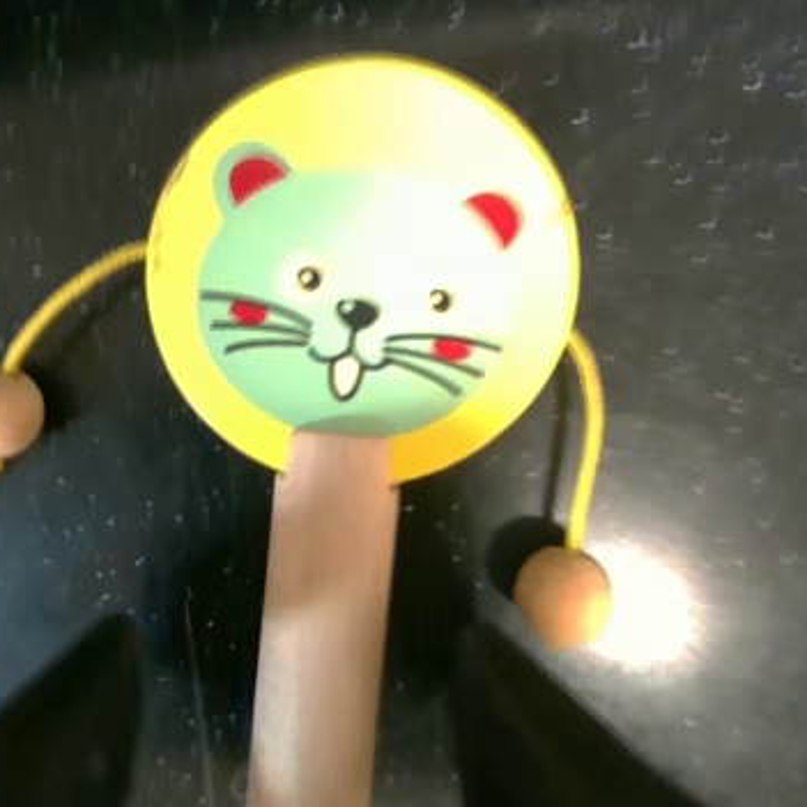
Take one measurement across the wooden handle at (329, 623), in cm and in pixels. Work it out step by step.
Physical size: about 1.3 cm
Edges: (263, 617), (385, 628)
Apparent size = sqrt((385 - 263)^2 + (628 - 617)^2) = 122 px
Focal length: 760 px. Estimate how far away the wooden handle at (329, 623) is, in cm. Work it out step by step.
Depth = focal length * physical size / apparent size = 760 * 1.3 / 122 = 8.1 cm
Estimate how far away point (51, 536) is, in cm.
10.3
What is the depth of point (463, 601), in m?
0.096
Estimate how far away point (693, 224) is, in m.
0.093
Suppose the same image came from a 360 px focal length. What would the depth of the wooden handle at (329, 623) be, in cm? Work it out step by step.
Depth = focal length * physical size / apparent size = 360 * 1.3 / 122 = 3.8 cm
